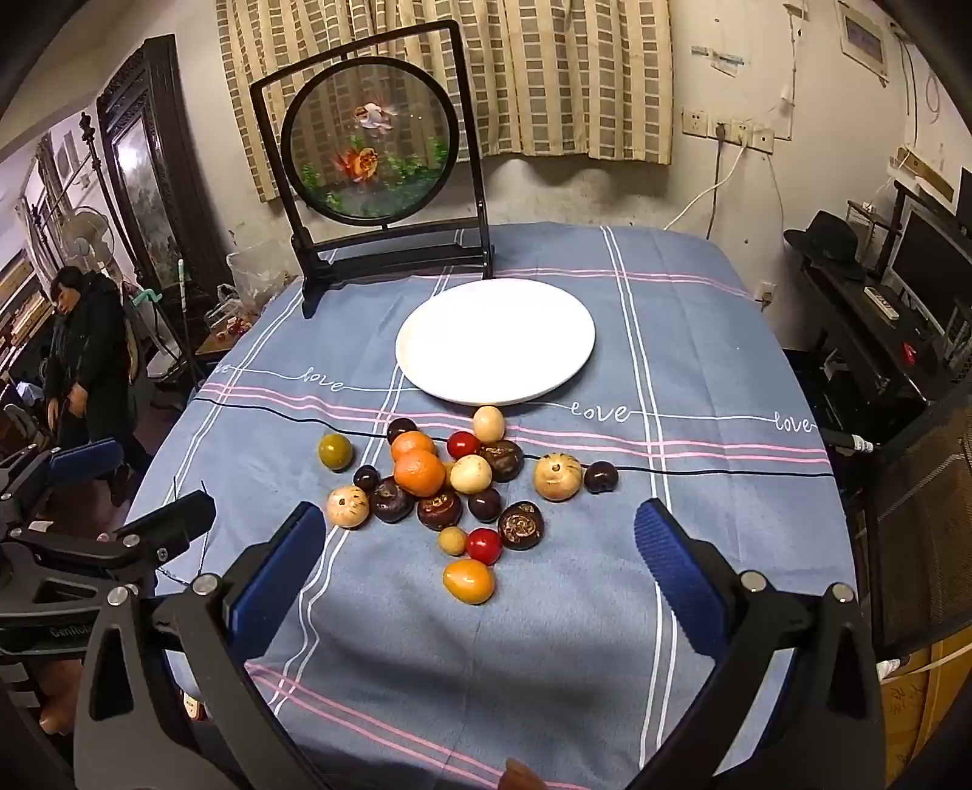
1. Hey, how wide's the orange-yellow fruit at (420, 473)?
around 47 mm
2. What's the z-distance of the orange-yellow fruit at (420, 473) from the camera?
around 323 mm
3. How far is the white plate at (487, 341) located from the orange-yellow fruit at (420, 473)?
around 238 mm
